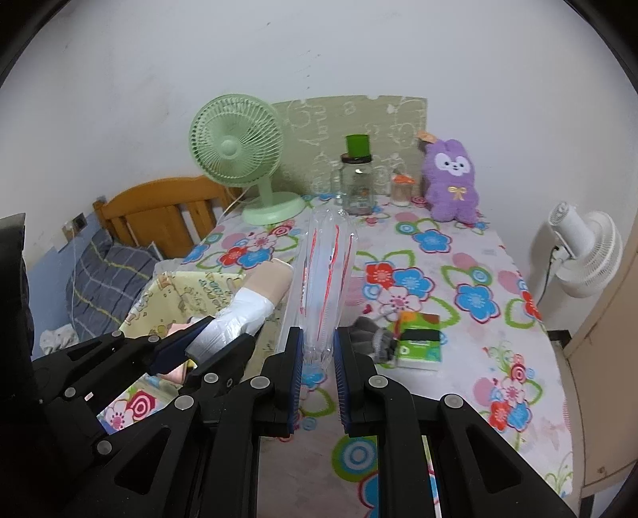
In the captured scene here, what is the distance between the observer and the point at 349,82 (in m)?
0.476

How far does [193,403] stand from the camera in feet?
0.213

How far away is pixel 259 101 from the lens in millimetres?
377

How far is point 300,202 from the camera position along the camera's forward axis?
2.042 feet

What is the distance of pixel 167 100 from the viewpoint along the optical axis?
548mm

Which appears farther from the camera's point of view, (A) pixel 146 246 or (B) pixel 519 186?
(A) pixel 146 246

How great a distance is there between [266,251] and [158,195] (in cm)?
63.4

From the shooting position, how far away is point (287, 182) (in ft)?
2.290

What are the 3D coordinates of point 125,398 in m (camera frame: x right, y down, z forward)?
(-0.281, 0.185, 0.243)

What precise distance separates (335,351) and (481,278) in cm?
37.0

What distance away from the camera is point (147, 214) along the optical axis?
845mm

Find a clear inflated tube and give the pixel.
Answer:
(327, 274)

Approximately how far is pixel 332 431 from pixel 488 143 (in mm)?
726

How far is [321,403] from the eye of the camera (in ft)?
0.799

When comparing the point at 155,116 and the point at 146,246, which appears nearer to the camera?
the point at 155,116

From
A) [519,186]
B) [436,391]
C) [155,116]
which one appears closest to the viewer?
[436,391]

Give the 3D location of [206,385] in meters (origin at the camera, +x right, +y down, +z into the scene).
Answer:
(-0.049, 0.050, 0.093)

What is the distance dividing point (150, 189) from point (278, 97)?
0.608 m
